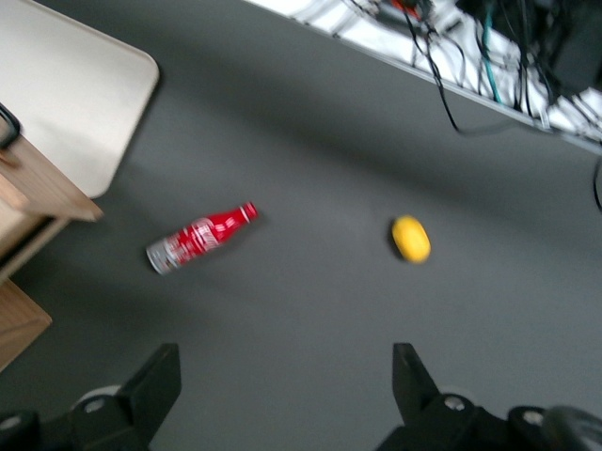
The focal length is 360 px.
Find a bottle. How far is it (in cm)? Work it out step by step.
Location: (200, 240)
Edge pixels: (151, 262), (255, 209)
Apparent span = √((255 − 151)² + (262 − 209)²) = 117 px
Actual span ≈ 19.4 cm
Distance = focal length × actual span ÷ apparent span = 360 × 19.4 ÷ 117 = 59.7 cm
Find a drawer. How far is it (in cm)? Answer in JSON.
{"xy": [42, 194], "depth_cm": 37.7}
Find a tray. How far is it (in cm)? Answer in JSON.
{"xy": [85, 102], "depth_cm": 62.1}
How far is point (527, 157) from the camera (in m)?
0.691
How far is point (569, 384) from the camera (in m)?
0.703
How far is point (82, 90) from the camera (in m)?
0.620
